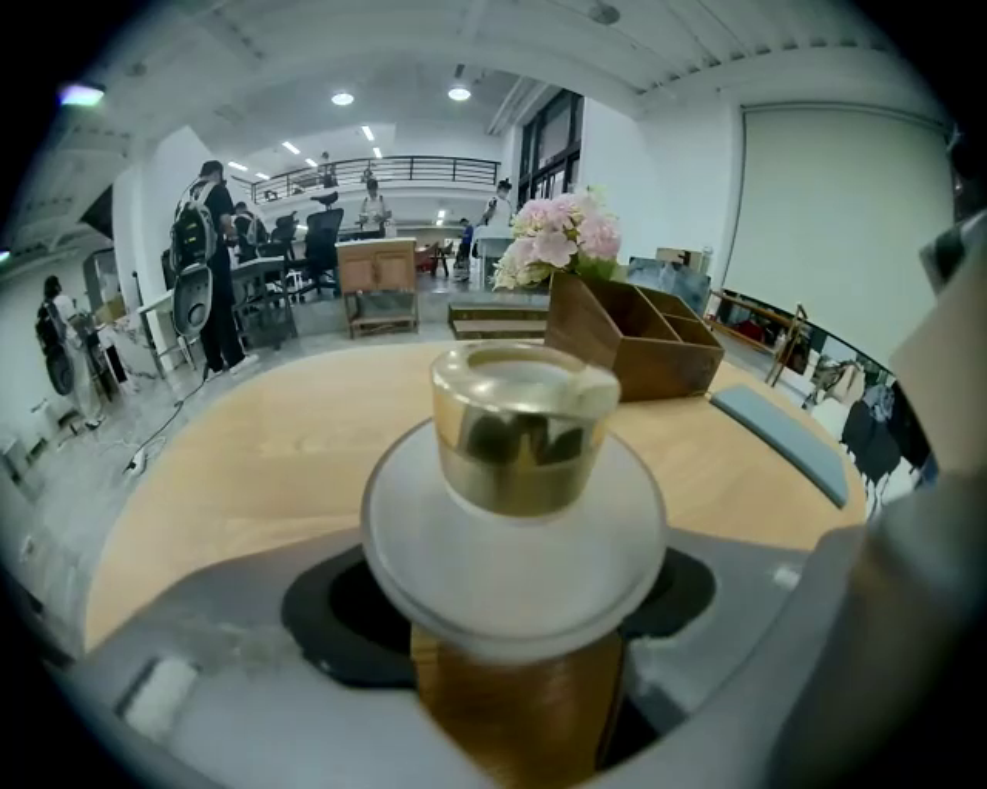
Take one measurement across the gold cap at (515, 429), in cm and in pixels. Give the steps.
Actual size ≈ 5.5 cm
Opposite edges: (437, 429), (603, 429)
Size in pixels = 603 - 437 = 166 px
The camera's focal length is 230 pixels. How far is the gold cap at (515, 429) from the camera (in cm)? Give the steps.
Distance = focal length · actual size / size in pixels = 230 · 5.5 / 166 = 7.6 cm
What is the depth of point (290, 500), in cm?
11.0
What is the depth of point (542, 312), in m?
2.03
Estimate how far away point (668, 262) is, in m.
1.27
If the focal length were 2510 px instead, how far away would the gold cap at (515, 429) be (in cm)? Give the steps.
Distance = focal length · actual size / size in pixels = 2510 · 5.5 / 166 = 83.2 cm
